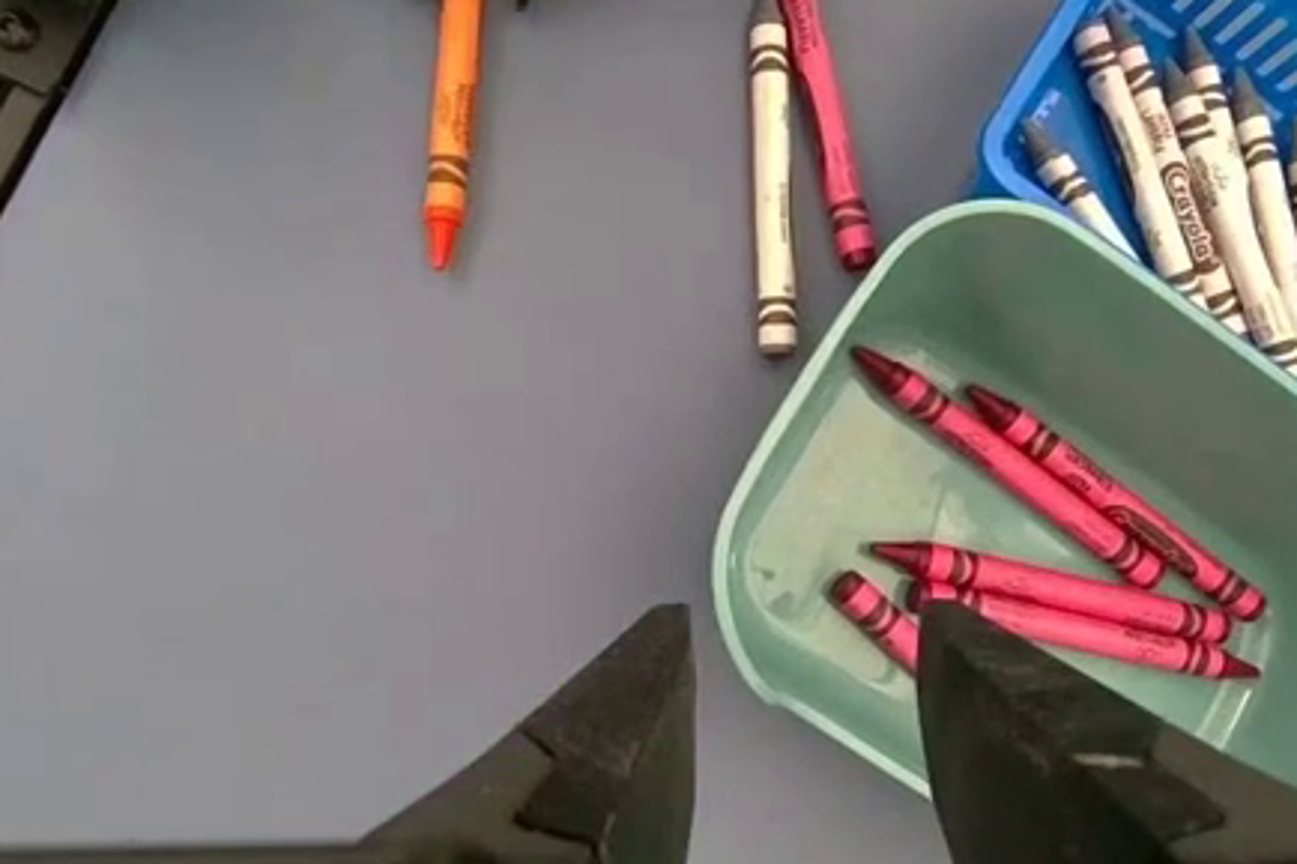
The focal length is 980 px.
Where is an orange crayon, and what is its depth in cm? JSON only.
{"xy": [458, 97], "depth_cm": 21.3}
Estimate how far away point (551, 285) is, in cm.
22.2
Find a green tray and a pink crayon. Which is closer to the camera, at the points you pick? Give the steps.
Green tray: pixel (1017, 309), depth ≈ 20.4 cm
Pink crayon: pixel (1116, 500), depth ≈ 23.2 cm
Comparison: 20.4 < 23.2
Closer: green tray
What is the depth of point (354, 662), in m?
0.21
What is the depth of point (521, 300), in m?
0.22
